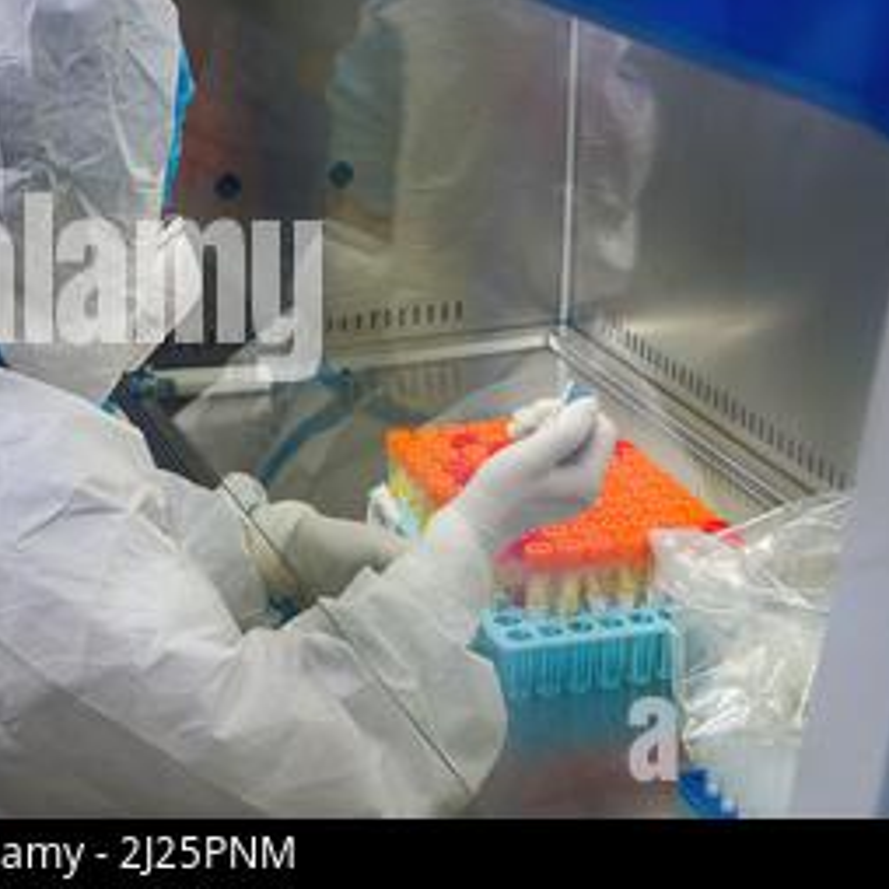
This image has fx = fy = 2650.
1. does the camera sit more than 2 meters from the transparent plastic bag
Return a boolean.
False
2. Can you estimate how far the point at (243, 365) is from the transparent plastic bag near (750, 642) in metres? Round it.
0.6 meters.
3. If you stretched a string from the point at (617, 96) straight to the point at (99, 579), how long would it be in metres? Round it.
0.6 meters.
